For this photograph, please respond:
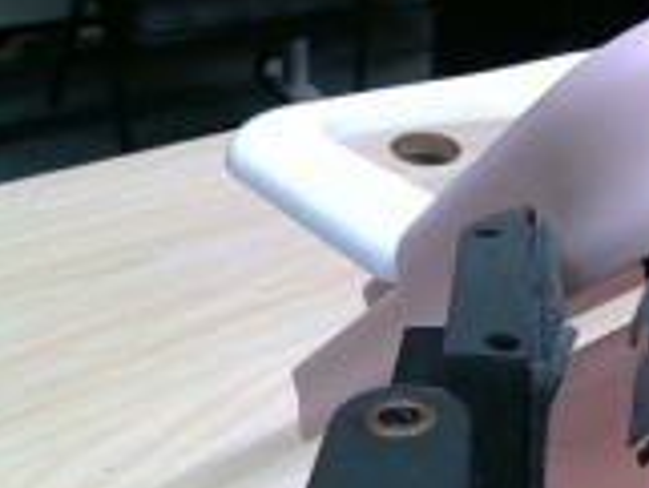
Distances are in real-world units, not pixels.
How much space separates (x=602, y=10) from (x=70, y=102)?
1.186 meters

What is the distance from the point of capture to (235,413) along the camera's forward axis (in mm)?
410

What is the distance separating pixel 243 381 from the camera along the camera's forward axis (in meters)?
0.427

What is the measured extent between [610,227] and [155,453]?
32.4cm

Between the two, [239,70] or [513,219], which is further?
[239,70]

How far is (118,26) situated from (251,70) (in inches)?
35.10

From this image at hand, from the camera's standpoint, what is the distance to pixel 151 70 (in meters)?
2.228

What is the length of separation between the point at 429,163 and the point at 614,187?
0.503 meters

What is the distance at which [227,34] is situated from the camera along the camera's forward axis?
4.624ft

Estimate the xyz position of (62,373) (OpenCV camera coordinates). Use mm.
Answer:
(-115, 59, 436)

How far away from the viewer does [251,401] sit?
417 millimetres

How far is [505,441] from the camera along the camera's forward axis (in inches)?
2.96

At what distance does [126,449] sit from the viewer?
1.298 feet

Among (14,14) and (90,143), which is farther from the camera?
(90,143)

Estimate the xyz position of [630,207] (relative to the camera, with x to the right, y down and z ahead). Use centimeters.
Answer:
(3.5, -0.4, 9.5)

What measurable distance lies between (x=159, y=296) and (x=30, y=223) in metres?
0.105

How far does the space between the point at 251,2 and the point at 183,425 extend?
1.139 meters

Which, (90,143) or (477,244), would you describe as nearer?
(477,244)

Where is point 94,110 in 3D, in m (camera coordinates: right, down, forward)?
(-0.472, -0.285, 2.024)

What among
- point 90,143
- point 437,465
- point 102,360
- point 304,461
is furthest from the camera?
point 90,143

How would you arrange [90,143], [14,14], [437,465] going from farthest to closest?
[90,143] > [14,14] > [437,465]

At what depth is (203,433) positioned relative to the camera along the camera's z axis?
0.401 meters

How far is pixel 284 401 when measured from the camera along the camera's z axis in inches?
16.35
